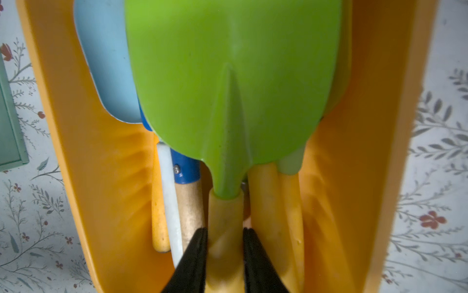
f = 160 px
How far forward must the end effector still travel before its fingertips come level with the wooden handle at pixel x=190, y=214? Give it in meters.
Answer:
0.014 m
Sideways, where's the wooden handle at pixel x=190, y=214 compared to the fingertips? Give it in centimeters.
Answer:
left: 2.4 cm
